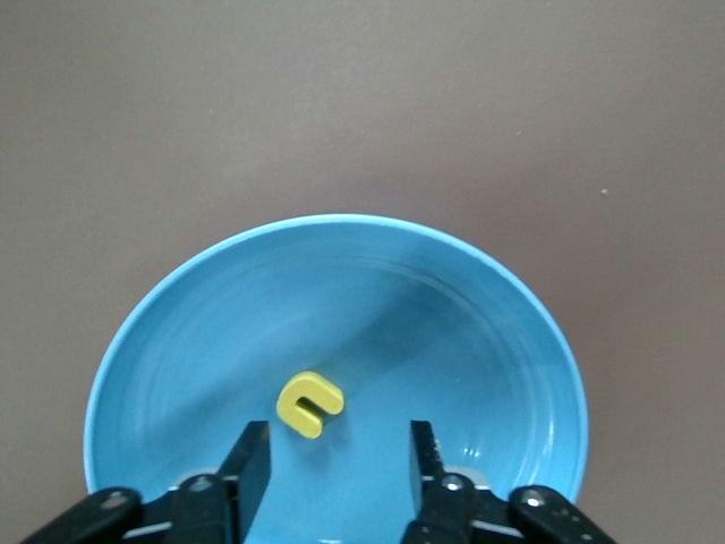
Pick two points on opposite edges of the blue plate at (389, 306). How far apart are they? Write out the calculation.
True size ~ 18.3 cm
Edges: (95, 379), (579, 379)
Apparent size = 579 - 95 = 484 px
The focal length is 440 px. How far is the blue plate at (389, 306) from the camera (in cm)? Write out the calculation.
Depth = focal length * true size / apparent size = 440 * 18.3 / 484 = 16.6 cm
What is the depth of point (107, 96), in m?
0.163
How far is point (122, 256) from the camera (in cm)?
17.5
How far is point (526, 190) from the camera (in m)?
0.182
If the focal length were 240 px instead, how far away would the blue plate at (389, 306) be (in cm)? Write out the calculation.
Depth = focal length * true size / apparent size = 240 * 18.3 / 484 = 9.1 cm
